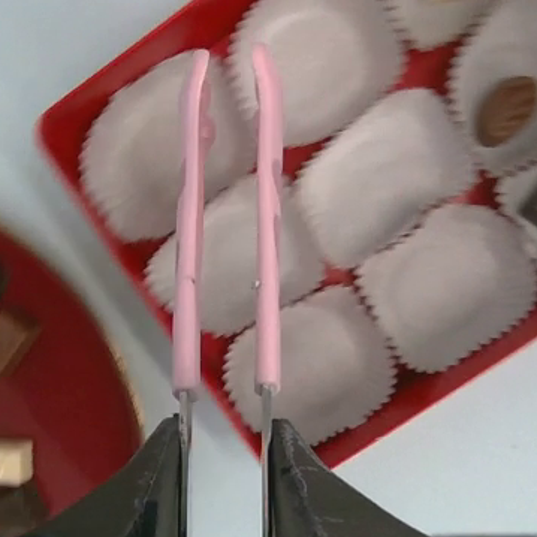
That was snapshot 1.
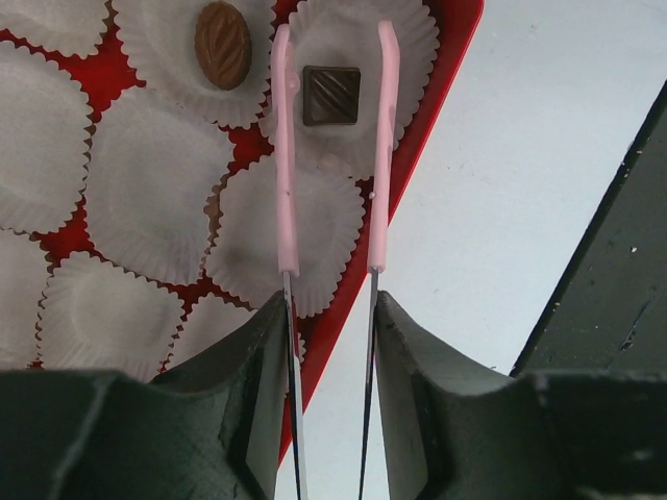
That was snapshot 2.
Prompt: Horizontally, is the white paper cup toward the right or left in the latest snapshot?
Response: left

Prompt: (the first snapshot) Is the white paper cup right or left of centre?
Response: right

